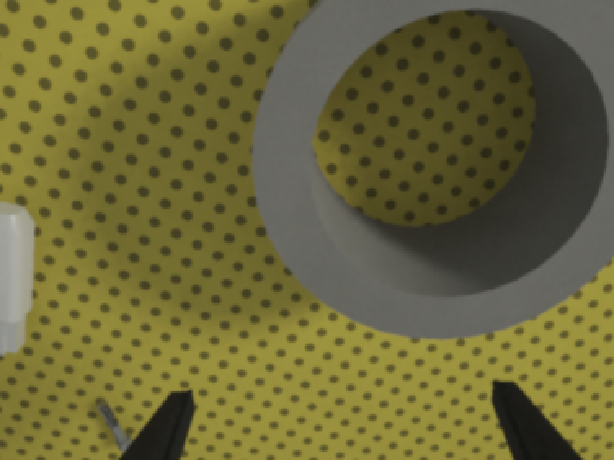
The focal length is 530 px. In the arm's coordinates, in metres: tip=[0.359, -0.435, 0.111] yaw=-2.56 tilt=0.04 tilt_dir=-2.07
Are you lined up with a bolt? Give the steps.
Bolt: at (115, 426)
Where the gripper would land: (336, 311)
Offset right in the image ≈ -0.091 m
Offset up in the image ≈ -0.079 m
Image right, in the arm's axes = (cos(yaw), sin(yaw)) = (cos(-2.56), sin(-2.56)) = (-0.836, -0.549)
Image up, in the arm's axes = (-sin(yaw), cos(yaw)) = (0.549, -0.836)
Move = offset right × image right + offset up × image up = -0.091 × (-0.836, -0.549) + (-0.079) × (0.549, -0.836) = (0.033, 0.116) m
New position = tip + move = (0.359, -0.435) + (0.033, 0.116) = (0.392, -0.319) m
Length of the move = √(0.033² + 0.116²) = 0.121 m
Lined up (within 0.02 m)? 0.121 ≥ 0.02, so no
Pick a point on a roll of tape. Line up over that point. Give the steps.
Roll of tape: at (546, 196)
Where the gripper would land: (336, 311)
Offset right in the image ≈ 0.065 m
Offset up in the image ≈ 0.023 m
Image right, in the arm's axes = (cos(yaw), sin(yaw)) = (cos(-2.56), sin(-2.56)) = (-0.836, -0.549)
Image up, in the arm's axes = (-sin(yaw), cos(yaw)) = (0.549, -0.836)
Move = offset right × image right + offset up × image up = 0.065 × (-0.836, -0.549) + 0.023 × (0.549, -0.836) = (-0.042, -0.055) m
New position = tip + move = (0.359, -0.435) + (-0.042, -0.055) = (0.317, -0.490) m
Length of the move = √((-0.042)² + (-0.055)²) = 0.069 m
Lined up before moving (within 0.02 m)? 0.069 ≥ 0.02, so no
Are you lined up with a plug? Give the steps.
Plug: at (4, 276)
Where the gripper would land: (336, 311)
Offset right in the image ≈ -0.111 m
Offset up in the image ≈ -0.003 m
Image right, in the arm's axes = (cos(yaw), sin(yaw)) = (cos(-2.56), sin(-2.56)) = (-0.836, -0.549)
Image up, in the arm's axes = (-sin(yaw), cos(yaw)) = (0.549, -0.836)
Move = offset right × image right + offset up × image up = -0.111 × (-0.836, -0.549) + (-0.003) × (0.549, -0.836) = (0.091, 0.063) m
New position = tip + move = (0.359, -0.435) + (0.091, 0.063) = (0.450, -0.372) m
Length of the move = √(0.091² + 0.063²) = 0.111 m
Lined up (within 0.02 m)? 0.111 ≥ 0.02, so no
